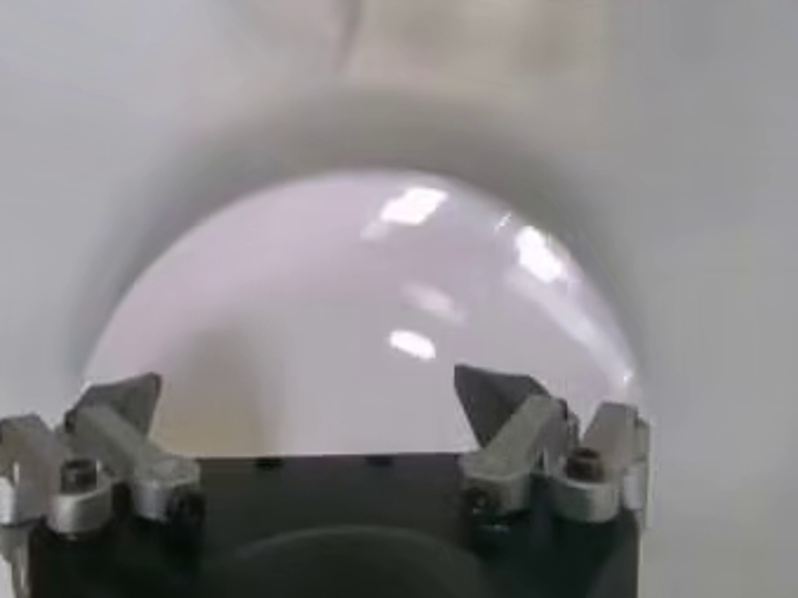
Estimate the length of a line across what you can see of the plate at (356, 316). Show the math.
Real span ≈ 26.7 cm
Edge pixels: (111, 316), (603, 310)
Apparent span = √((603 − 111)² + (316 − 310)²) = 492 px
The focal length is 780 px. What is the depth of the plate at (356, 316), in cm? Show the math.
Distance = focal length × real span ÷ apparent span = 780 × 26.7 ÷ 492 = 42.3 cm
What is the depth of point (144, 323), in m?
0.414
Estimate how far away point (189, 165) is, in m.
0.437
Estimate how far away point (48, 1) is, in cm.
43.4
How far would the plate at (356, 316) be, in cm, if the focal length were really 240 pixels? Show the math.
Distance = focal length × real span ÷ apparent span = 240 × 26.7 ÷ 492 = 13.0 cm
